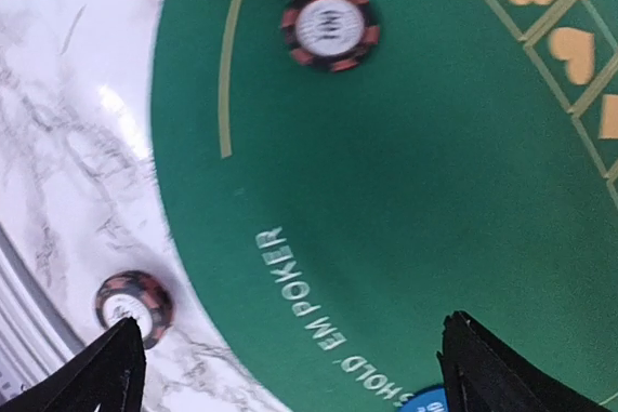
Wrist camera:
Operator: In the camera's view, should the gripper head left or right to get from the chip @ [329, 26] to the blue button @ [428, 402]? Return JSON.
Robot: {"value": "right"}
Operator: With x counting up from the image's left edge, would assigning the blue button @ [428, 402]'s x to the chip @ [329, 26] by mistake give an x that is too small or too large? Return JSON.
Robot: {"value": "too large"}
